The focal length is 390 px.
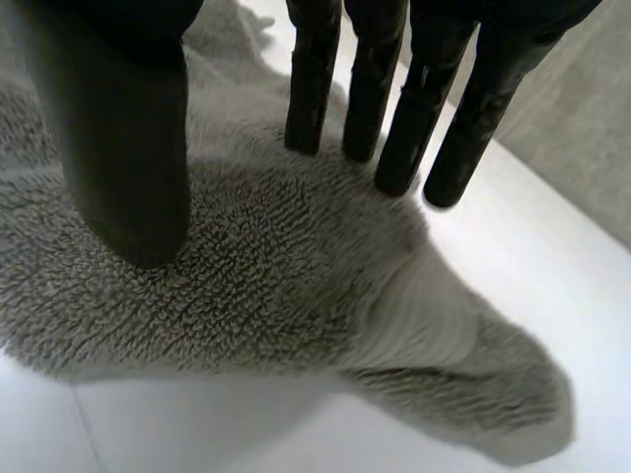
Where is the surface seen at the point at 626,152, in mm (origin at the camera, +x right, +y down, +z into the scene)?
(357, -92, 436)

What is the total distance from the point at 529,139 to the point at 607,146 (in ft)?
0.28

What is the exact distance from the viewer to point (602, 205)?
460 mm

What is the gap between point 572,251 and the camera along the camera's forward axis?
390 mm

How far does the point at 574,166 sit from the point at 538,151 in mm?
45

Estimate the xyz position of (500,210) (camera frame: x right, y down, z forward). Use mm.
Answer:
(187, -23, 384)

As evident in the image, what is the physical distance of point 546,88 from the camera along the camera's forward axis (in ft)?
1.58

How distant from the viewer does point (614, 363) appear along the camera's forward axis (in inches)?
12.05

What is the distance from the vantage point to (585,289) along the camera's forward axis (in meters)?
0.35

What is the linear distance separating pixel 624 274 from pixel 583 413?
21.0 cm

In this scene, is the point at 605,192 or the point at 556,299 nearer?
the point at 556,299

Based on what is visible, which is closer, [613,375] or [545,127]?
[613,375]

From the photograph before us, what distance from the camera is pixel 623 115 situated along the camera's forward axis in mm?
433

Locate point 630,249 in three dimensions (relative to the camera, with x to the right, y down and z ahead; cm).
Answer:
(36.9, 1.9, 44.6)

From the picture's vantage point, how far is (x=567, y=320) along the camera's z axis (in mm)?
319

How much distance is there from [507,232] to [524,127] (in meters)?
0.22

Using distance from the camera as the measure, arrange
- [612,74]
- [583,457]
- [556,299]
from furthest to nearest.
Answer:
[612,74] > [556,299] > [583,457]

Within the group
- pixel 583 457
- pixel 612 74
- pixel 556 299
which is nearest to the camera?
pixel 583 457

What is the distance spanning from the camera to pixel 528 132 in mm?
503

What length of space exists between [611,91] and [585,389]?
1.138 ft

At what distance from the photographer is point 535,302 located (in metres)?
0.32

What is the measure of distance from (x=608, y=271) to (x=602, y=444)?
20.5cm

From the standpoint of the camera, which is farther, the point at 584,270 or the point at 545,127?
the point at 545,127
